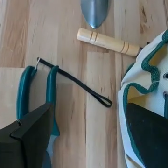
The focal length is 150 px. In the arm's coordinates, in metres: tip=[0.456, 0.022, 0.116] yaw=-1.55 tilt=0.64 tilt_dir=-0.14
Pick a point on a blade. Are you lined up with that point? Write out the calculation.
Blade: at (93, 11)
Going straight down, the gripper lands at: (76, 120)
Error right in the picture ≈ 0.026 m
Error up in the picture ≈ 0.166 m
Picture right, in the arm's axes = (cos(yaw), sin(yaw)) = (cos(-1.55), sin(-1.55)) = (0.021, -1.000)
Picture up, in the arm's axes = (-sin(yaw), cos(yaw)) = (1.000, 0.021)
Move = error right × picture right + error up × picture up = 0.026 × (0.021, -1.000) + 0.166 × (1.000, 0.021) = (0.167, -0.023) m
Target = tip + move = (0.456, 0.022) + (0.167, -0.023) = (0.623, -0.001) m
Length of the move = √(0.167² + (-0.023)²) = 0.169 m
Lined up (within 0.02 m)? 0.169 ≥ 0.02, so no
